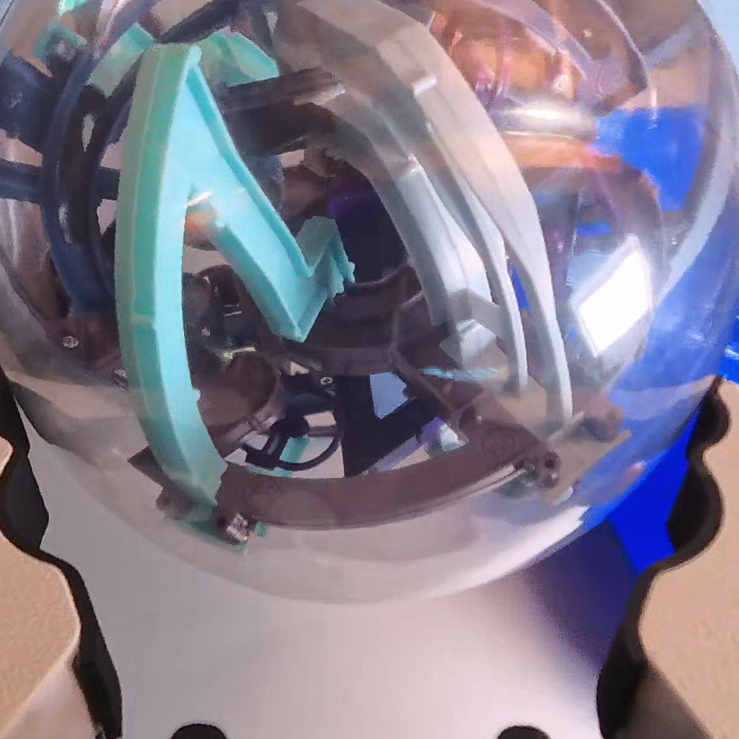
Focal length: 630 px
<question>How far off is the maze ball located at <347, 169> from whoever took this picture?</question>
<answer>Approx. 3.7 inches.</answer>
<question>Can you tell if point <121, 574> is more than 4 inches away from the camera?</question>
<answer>Yes.</answer>
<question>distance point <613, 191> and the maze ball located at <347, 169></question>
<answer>Approx. 1.6 inches.</answer>
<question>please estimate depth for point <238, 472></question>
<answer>Approx. 4.0 inches.</answer>
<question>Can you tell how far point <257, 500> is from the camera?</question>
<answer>Approx. 4.0 inches.</answer>
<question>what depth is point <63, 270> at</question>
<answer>Approx. 4.1 inches.</answer>
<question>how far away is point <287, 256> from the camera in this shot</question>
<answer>Approx. 3.7 inches.</answer>
